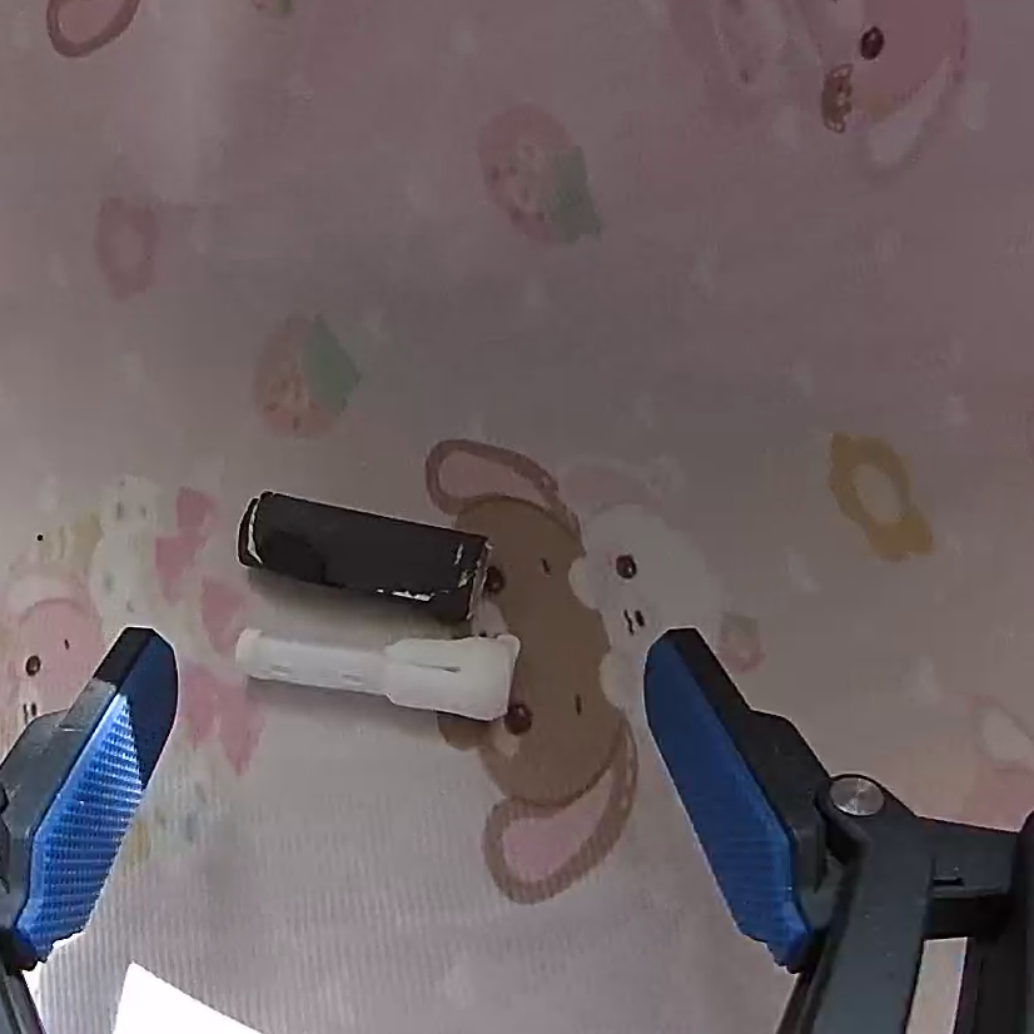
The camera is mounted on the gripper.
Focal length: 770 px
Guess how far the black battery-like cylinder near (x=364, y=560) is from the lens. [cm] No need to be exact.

It's about 15cm away.

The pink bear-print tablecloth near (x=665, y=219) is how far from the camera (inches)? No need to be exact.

Roughly 6in from the viewpoint.

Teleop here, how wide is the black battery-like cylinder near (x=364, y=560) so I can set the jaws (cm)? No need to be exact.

About 2cm.

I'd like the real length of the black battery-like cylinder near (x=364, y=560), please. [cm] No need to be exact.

Roughly 5cm.

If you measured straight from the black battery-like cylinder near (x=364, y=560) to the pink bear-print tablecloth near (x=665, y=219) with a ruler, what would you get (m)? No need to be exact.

Somewhere around 0.10m.

